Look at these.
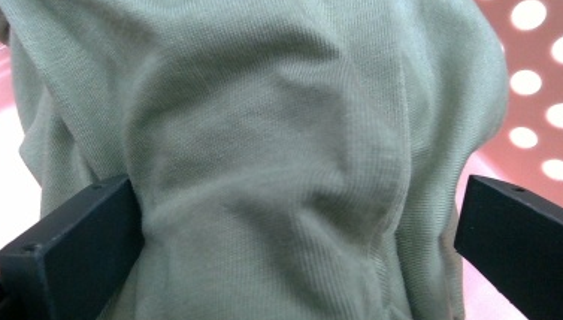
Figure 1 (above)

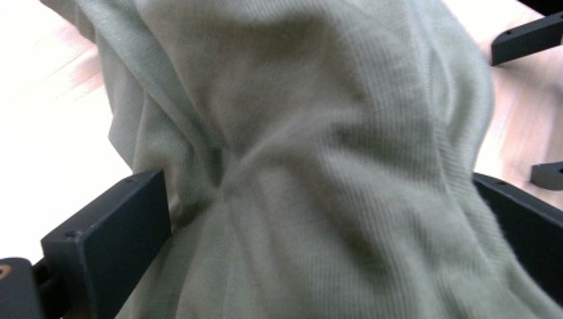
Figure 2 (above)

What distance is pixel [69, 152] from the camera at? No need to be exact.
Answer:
Relative to the camera, pixel [69, 152] sits at a depth of 13 cm.
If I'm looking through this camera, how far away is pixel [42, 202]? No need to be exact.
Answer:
The distance from the camera to pixel [42, 202] comes out to 12 cm.
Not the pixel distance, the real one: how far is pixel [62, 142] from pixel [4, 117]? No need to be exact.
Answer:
The distance separating pixel [62, 142] and pixel [4, 117] is roughly 3 cm.
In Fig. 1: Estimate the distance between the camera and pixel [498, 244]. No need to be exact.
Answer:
From the lens, pixel [498, 244] is about 8 cm away.
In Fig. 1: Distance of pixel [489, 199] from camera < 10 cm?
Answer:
yes
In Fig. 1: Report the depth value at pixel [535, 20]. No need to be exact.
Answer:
As far as I can tell, pixel [535, 20] is 10 cm from the camera.
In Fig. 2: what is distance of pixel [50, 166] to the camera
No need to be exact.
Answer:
The depth of pixel [50, 166] is 13 cm.
